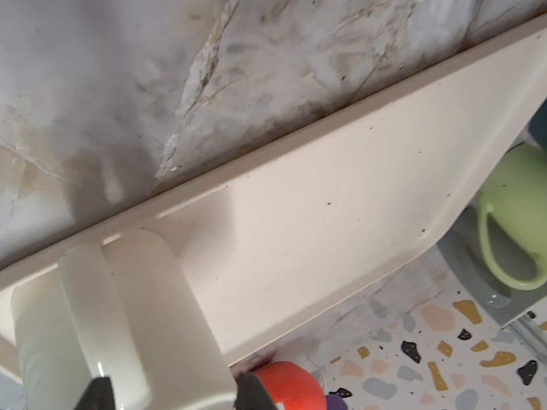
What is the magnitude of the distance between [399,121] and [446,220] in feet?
0.75

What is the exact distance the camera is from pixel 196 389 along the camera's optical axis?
0.474ft

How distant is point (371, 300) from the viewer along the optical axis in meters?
0.60

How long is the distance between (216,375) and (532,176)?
0.37 metres

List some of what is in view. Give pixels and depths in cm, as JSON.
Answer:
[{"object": "mug", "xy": [155, 311], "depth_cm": 15.3}]

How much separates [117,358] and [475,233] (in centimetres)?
41.4

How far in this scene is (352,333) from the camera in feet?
2.36

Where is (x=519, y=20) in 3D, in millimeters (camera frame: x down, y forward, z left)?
(-98, 254, -132)

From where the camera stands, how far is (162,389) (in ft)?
0.45

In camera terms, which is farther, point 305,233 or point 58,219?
point 305,233

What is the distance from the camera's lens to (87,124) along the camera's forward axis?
0.413 ft

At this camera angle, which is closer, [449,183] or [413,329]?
[449,183]

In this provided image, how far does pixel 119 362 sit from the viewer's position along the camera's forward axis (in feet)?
0.39

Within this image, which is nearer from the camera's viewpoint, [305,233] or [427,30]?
[427,30]

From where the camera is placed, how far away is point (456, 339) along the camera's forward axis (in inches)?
36.93

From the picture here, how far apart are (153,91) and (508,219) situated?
38.5 cm

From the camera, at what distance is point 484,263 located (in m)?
0.46

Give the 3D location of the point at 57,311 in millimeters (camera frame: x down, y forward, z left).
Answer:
(40, 145, 86)
